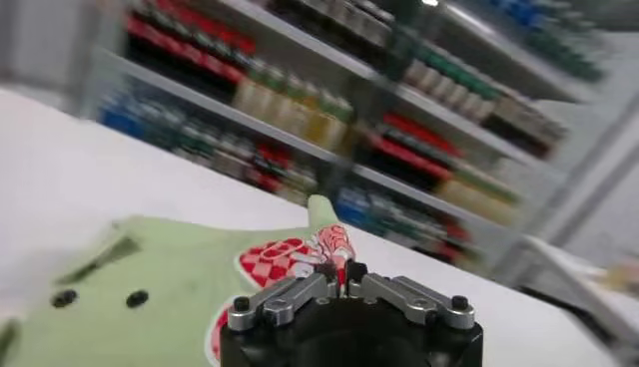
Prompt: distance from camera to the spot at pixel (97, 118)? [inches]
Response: 47.7

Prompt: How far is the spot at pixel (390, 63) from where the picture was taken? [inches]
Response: 46.6

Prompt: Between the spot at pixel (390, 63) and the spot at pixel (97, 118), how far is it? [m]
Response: 1.099

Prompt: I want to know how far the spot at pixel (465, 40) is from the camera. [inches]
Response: 55.3

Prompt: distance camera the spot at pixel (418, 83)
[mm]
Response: 1340

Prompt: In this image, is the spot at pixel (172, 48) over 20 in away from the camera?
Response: Yes

